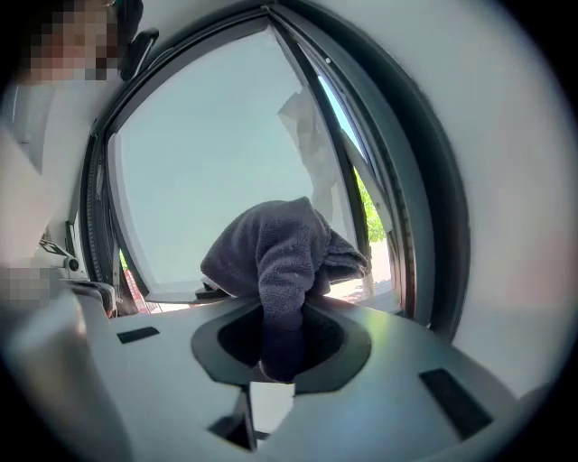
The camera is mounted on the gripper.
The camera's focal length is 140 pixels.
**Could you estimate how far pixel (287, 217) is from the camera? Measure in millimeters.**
93 millimeters.

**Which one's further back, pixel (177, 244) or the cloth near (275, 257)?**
Pixel (177, 244).

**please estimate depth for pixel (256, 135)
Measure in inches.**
11.4 inches.

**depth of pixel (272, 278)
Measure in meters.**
0.079 meters.

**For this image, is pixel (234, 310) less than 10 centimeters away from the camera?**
Yes.

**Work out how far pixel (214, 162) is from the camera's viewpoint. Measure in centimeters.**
30.6 centimeters.

